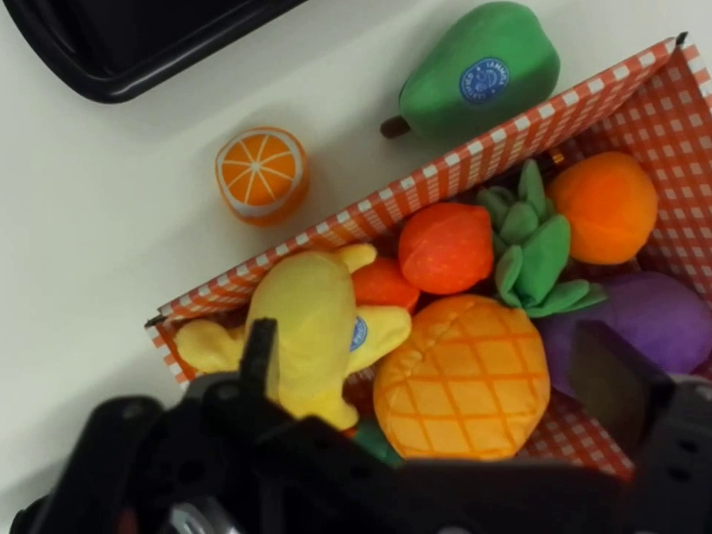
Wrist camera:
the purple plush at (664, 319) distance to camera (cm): 27.1
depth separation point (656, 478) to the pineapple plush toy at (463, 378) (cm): 17.7
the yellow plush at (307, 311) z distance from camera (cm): 23.4
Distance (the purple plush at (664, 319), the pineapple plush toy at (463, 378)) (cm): 10.0
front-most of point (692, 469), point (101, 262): point (692, 469)
